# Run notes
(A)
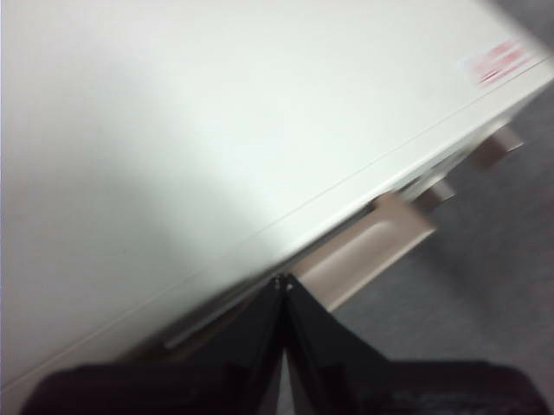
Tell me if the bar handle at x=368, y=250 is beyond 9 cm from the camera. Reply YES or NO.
YES
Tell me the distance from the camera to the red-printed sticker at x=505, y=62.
21.4 cm
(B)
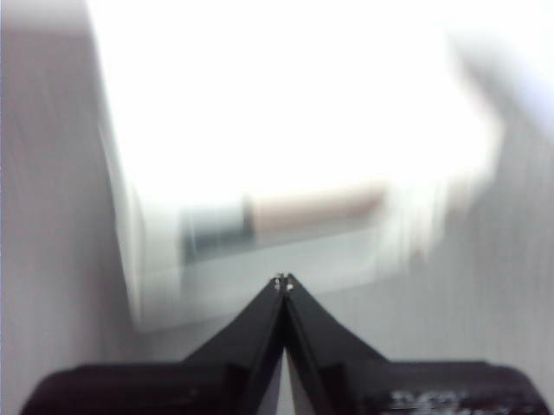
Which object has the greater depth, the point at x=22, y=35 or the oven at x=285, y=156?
the point at x=22, y=35
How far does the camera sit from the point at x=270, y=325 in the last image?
9.7 cm
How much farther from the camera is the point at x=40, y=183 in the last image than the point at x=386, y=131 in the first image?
29.0 cm
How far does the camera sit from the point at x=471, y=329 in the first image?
36.7 cm
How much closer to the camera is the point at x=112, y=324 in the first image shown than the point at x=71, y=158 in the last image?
37.5 cm
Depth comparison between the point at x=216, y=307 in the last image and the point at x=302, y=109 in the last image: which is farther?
the point at x=216, y=307 in the last image
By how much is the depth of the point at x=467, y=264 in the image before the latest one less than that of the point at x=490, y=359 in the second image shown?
10.1 cm
